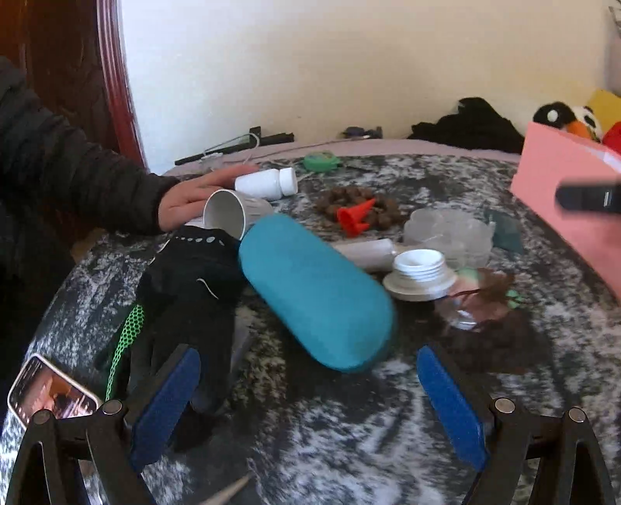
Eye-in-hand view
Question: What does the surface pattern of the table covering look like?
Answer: It's a blotchy, mottled mix of black, grey and white.

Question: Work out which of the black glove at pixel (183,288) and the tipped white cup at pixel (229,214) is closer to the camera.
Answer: The black glove

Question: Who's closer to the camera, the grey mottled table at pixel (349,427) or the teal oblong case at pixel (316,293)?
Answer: The grey mottled table

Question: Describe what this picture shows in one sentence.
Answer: A gripper with blue pads is open in front of a cluttered table holding a teal case, a black glove, white containers and other small items, while a person's hand reaches in from the left.

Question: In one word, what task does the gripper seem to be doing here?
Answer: Grasping

